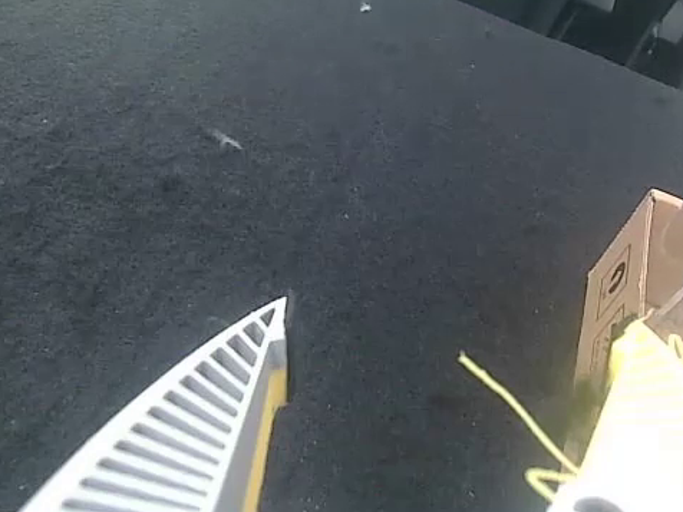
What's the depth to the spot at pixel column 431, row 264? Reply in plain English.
It's 0.262 m away.
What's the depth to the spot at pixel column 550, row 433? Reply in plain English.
It's 0.226 m away.
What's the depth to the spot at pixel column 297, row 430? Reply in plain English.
It's 0.207 m away.
